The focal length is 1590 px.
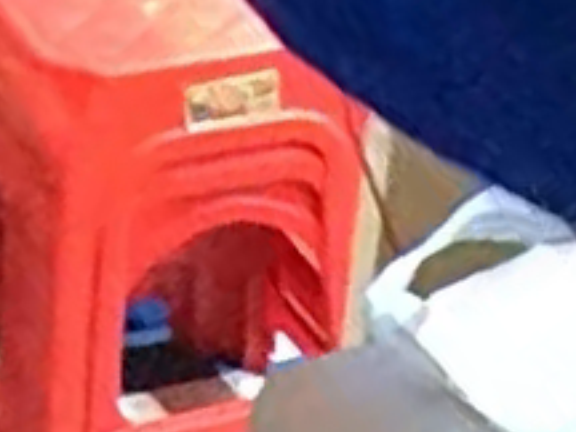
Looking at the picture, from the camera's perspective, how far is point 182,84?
1.12m

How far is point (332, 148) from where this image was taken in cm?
119.3

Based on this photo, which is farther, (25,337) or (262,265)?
(262,265)

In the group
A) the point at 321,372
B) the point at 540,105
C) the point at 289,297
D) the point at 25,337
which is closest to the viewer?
the point at 540,105

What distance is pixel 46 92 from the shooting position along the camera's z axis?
1.11m

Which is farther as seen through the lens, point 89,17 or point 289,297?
point 289,297

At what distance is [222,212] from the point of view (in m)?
1.25

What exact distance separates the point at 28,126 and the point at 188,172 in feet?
0.51

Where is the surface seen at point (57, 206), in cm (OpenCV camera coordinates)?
(-16.3, -0.7, 112.2)

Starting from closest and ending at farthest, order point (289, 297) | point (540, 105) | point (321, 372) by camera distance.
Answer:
1. point (540, 105)
2. point (321, 372)
3. point (289, 297)

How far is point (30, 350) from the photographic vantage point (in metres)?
1.24

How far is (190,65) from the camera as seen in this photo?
1116 mm

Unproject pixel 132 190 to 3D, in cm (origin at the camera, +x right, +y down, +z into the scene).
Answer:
(-11.3, -1.9, 114.9)

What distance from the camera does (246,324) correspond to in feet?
5.25

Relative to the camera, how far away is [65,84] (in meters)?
1.10

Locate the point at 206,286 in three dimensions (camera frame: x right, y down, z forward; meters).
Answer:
(-0.082, 0.072, 1.615)

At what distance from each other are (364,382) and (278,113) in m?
0.64

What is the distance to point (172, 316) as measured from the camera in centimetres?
162.6

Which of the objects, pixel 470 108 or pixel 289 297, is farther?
pixel 289 297

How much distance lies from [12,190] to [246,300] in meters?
0.46

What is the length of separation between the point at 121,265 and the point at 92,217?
5.2cm

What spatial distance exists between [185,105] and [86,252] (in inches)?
5.03

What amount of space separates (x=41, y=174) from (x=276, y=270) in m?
0.48
